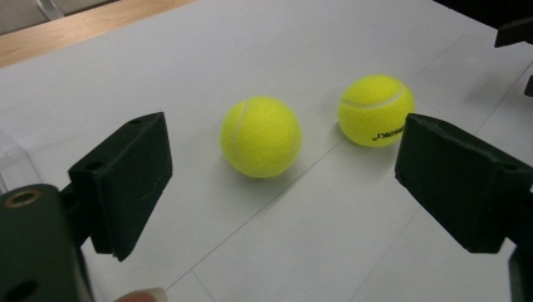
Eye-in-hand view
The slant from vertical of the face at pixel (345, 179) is 90°.
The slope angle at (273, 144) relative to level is 44°.
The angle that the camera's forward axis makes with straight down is 35°.
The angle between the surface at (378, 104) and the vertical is 51°.
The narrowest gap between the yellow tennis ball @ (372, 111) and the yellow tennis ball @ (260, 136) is 0.055 meters.
